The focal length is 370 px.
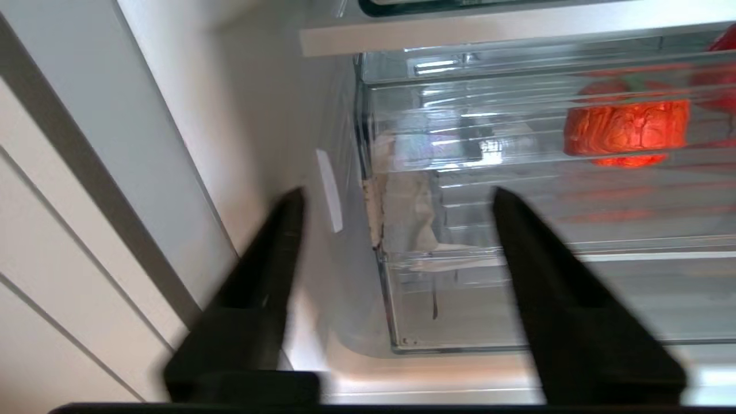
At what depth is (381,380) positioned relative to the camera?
0.193 m

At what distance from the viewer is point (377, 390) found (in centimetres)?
19.2
